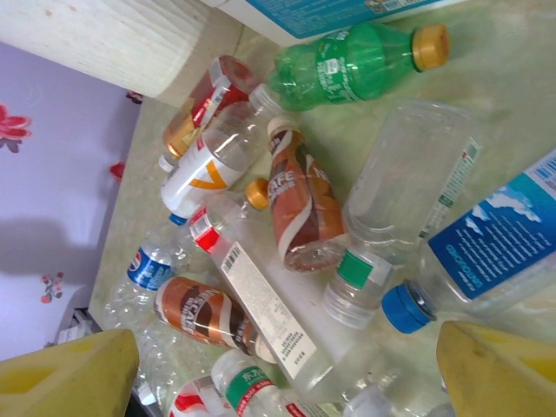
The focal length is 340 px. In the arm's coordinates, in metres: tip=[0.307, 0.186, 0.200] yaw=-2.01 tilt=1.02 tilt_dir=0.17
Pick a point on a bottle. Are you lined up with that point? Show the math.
Bottle: at (354, 64)
Spot straight below the gripper: (449, 331)
Error right in the picture ~ -0.033 m
Error up in the picture ~ 0.198 m
Picture right, in the arm's axes = (cos(yaw), sin(yaw)) = (cos(-2.01), sin(-2.01)) = (-0.425, -0.905)
Picture up, in the arm's axes = (-sin(yaw), cos(yaw)) = (0.905, -0.425)
Move = error right * picture right + error up * picture up = -0.033 * (-0.425, -0.905) + 0.198 * (0.905, -0.425) = (0.193, -0.054) m
Goal = tip + move = (0.307, 0.186) + (0.193, -0.054) = (0.500, 0.132) m
Distance to move = sqrt(0.193**2 + (-0.054)**2) = 0.200 m
Lined up (within 0.02 m)? 0.200 >= 0.02, so no
